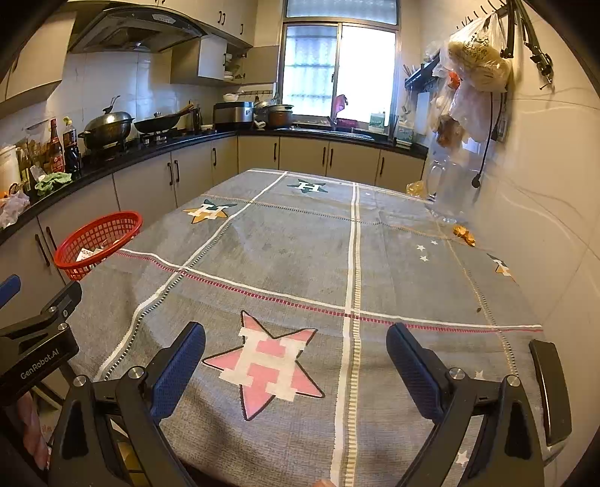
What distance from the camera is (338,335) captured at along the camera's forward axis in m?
0.20

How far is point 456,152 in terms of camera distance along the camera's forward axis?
82.8 cm

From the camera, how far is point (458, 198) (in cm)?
45.9

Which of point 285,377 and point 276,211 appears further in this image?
point 276,211

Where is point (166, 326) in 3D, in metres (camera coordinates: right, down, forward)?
(-0.126, 0.066, 0.192)

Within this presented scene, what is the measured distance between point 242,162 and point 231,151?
13.6 cm

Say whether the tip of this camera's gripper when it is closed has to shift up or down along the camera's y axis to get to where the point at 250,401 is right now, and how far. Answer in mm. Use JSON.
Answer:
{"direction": "down", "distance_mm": 70}

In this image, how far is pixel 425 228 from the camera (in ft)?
1.41

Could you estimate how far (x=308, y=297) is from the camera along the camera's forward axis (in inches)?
9.70

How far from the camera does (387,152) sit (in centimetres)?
139.2

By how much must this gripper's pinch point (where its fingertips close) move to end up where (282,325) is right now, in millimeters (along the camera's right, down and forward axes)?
(-14, 27, 82)

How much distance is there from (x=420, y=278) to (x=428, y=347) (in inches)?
4.76

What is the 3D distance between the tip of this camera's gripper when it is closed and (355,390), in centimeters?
9.0

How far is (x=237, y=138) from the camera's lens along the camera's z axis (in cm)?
160.1

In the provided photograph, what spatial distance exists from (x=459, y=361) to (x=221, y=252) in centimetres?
32.0

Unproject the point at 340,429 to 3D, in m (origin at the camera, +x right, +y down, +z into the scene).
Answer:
(0.032, 0.123, 0.130)

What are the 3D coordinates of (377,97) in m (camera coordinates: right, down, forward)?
(0.754, -1.490, 1.635)

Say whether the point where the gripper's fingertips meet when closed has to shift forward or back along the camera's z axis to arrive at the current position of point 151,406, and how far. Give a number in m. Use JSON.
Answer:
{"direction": "back", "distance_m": 0.078}

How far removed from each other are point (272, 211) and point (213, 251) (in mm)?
164

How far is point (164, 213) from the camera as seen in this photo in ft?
3.54

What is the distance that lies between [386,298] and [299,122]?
2160 mm

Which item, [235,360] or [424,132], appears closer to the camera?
[235,360]

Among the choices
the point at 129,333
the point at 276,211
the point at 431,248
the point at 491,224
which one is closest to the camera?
the point at 129,333

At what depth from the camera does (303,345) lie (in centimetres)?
19.4

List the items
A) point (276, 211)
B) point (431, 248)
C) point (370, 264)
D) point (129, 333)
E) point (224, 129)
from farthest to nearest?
1. point (224, 129)
2. point (276, 211)
3. point (431, 248)
4. point (370, 264)
5. point (129, 333)

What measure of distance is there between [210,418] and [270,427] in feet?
0.14

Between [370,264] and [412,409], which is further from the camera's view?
[370,264]
